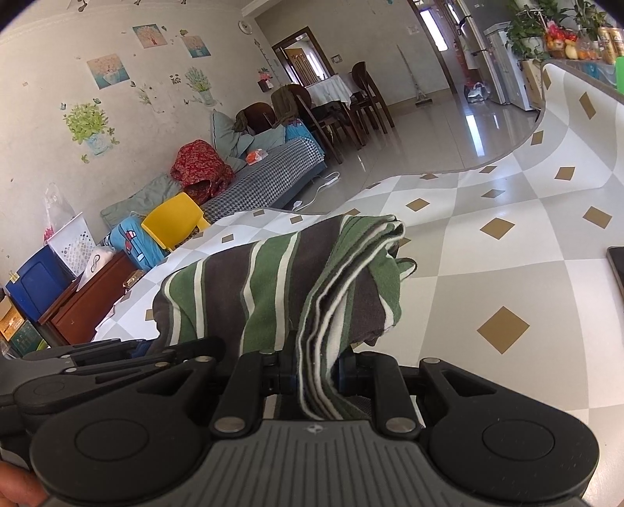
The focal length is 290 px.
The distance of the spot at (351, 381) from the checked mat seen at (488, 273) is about 30cm.
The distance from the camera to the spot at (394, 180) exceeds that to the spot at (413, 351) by 50cm.
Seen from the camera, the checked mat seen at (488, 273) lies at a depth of 32cm.
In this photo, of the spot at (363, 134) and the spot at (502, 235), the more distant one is the spot at (363, 134).
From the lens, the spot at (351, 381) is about 10cm away.
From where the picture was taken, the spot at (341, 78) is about 234cm away.
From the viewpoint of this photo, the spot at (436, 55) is 334cm away.
